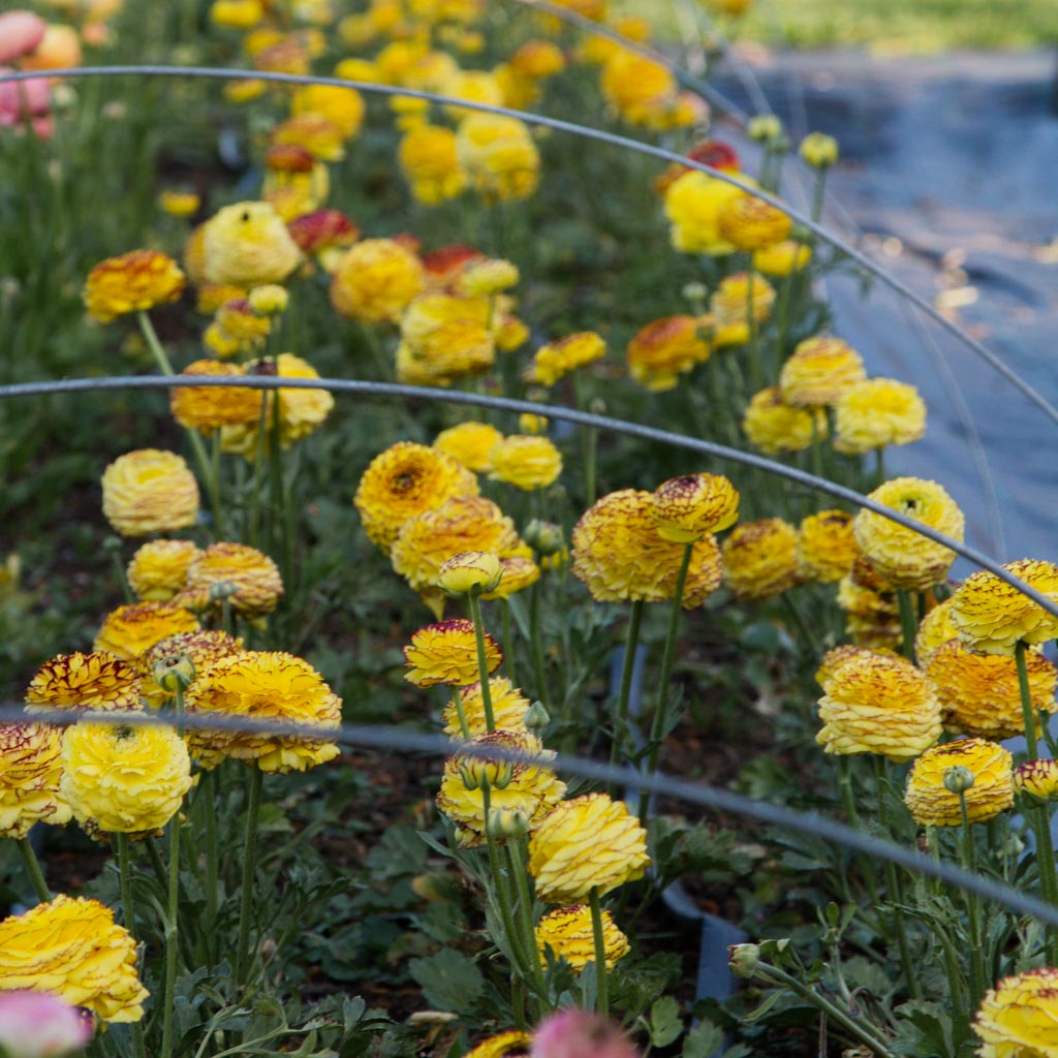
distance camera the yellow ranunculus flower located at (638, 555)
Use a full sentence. Seen from the camera, the yellow ranunculus flower located at (638, 555) lies at a depth of 1.205 metres.
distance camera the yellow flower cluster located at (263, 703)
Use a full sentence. Seen from the camera, the yellow flower cluster located at (263, 703) lies at a depth of 1.093 metres.
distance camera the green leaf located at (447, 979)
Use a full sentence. Seen from the camera, the green leaf located at (447, 979) lies at a depth of 1.259 metres.
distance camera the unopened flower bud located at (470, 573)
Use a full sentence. Seen from the camera, the unopened flower bud located at (470, 573) lies at a depth of 1.093 metres.
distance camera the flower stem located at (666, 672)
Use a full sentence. Seen from the camera, the flower stem located at (666, 672) lies at a depth of 1.285 metres.
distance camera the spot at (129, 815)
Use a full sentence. Seen from the camera, the spot at (129, 815) lies at a depth of 1.034 metres.
